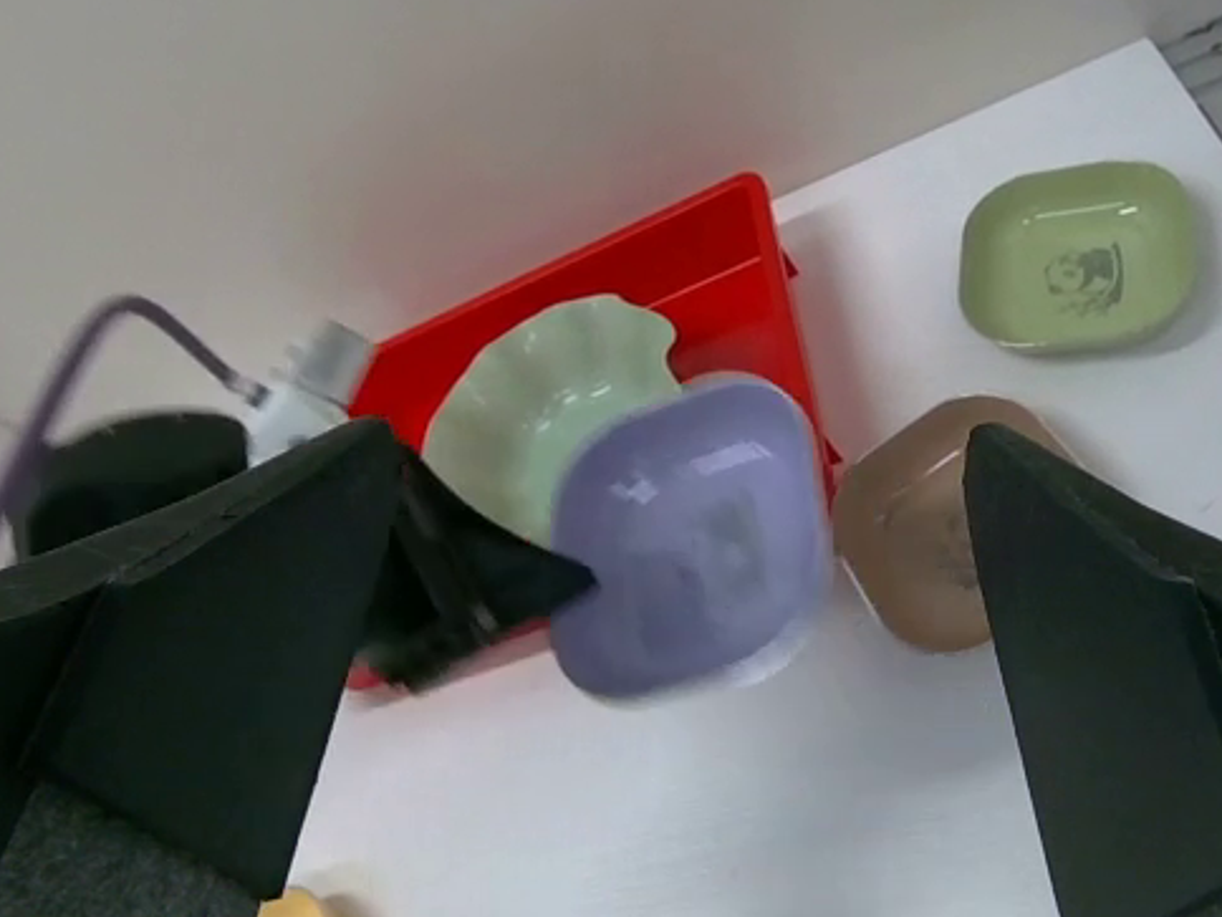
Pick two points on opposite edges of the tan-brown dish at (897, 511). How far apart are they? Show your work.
Actual span ≈ 15.2 cm
Edges: (886, 626), (985, 397)
Span in pixels = √((985 − 886)² + (626 − 397)²) = 249 px
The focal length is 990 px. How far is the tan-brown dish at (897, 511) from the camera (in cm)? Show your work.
Depth = focal length × actual span / span in pixels = 990 × 15.2 / 249 = 60.4 cm
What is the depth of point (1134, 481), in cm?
57.0
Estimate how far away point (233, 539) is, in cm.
10.0
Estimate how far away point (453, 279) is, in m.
0.874
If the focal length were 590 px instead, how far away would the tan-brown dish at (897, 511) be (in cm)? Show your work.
Depth = focal length × actual span / span in pixels = 590 × 15.2 / 249 = 36.0 cm
